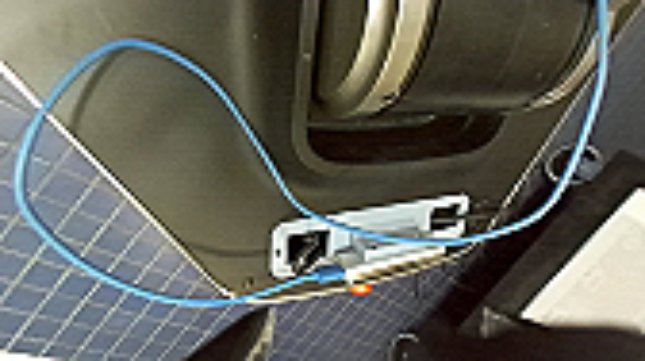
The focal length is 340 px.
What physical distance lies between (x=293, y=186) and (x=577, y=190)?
1.011 m

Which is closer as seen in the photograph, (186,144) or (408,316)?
(186,144)

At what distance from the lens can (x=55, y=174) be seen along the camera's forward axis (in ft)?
1.601

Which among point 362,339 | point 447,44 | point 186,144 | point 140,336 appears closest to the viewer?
point 447,44

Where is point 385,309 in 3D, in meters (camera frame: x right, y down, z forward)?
(0.201, 0.350, 1.010)

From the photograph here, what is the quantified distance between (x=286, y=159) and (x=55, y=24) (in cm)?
15.2

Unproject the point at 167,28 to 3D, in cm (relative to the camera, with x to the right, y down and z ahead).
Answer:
(-8.8, -9.5, 20.1)

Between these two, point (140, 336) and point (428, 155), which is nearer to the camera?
point (428, 155)

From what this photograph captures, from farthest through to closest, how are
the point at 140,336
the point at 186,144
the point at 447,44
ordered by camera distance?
the point at 140,336, the point at 186,144, the point at 447,44

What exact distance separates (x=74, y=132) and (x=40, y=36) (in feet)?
0.167

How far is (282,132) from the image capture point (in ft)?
0.808

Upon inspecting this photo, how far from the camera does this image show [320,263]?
309mm

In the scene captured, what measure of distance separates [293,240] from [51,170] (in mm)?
410

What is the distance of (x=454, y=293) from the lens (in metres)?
1.127

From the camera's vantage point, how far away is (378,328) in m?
1.037

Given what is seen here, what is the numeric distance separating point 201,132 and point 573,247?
997 mm

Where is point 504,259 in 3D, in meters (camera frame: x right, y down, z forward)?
(0.629, 0.233, 1.151)

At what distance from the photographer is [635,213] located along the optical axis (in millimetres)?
827

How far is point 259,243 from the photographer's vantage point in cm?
28.2

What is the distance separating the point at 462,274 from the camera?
1095 millimetres

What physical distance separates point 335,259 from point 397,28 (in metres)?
0.207

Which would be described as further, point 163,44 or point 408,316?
point 408,316

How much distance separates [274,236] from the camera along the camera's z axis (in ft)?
0.931
